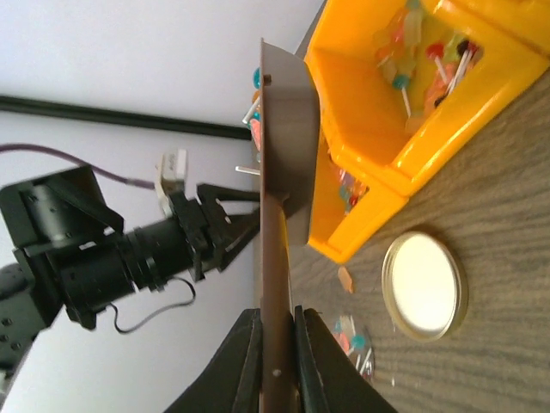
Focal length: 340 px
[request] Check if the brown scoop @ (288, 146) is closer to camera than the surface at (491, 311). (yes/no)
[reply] yes
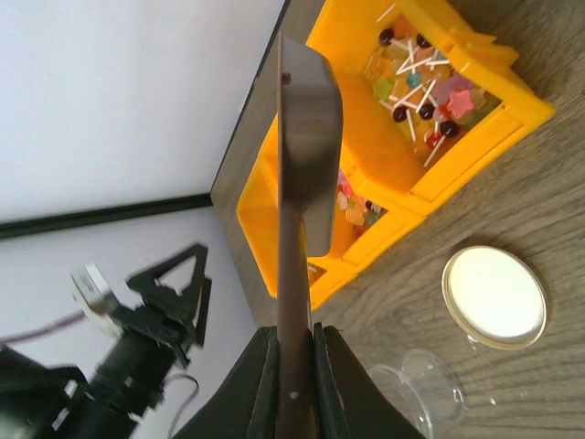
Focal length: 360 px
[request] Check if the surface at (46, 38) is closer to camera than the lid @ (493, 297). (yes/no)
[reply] no
